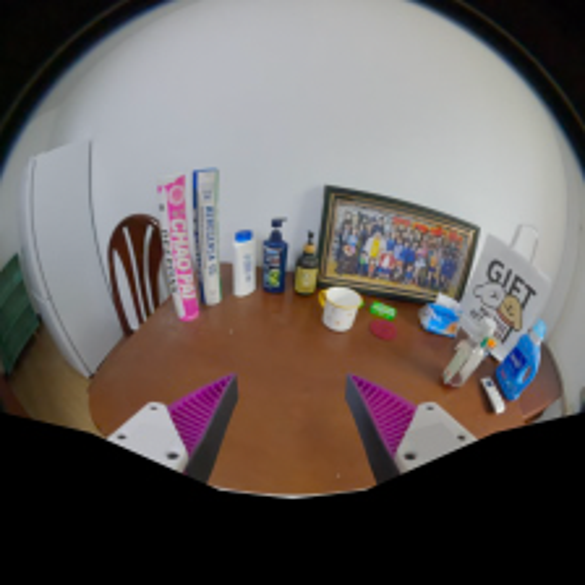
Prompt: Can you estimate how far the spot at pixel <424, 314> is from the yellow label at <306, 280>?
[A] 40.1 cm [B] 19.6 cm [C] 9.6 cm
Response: A

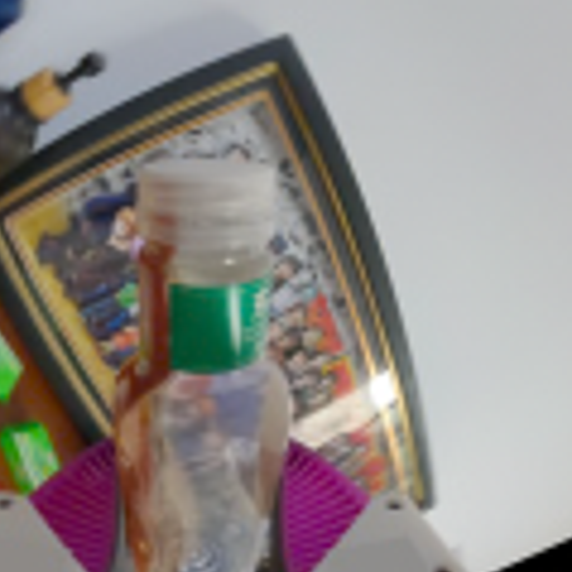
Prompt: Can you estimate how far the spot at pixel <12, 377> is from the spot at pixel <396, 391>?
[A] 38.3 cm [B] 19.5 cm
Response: A

